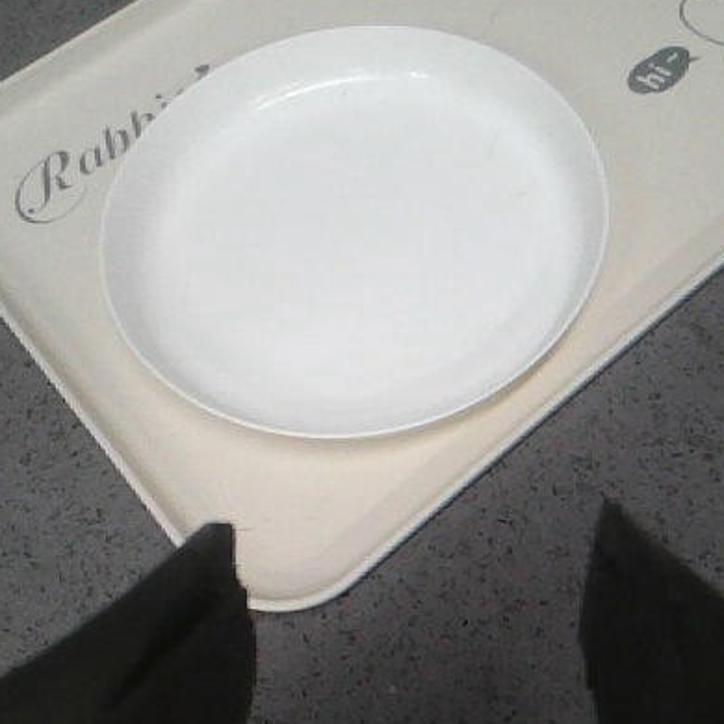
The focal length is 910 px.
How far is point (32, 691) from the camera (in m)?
0.075
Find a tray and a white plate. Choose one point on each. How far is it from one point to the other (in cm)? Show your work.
Tray: pixel (723, 91), depth ~ 36.5 cm
White plate: pixel (355, 227), depth ~ 34.8 cm
Offset across the image ~ 15.6 cm
Depth offset = 36.5 - 34.8 = 1.7 cm
Total distance = sqrt(offset across the image**2 + depth offset**2) = sqrt(15.6**2 + 1.7**2) = 15.7 cm
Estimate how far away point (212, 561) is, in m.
0.102
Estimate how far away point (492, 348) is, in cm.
31.6
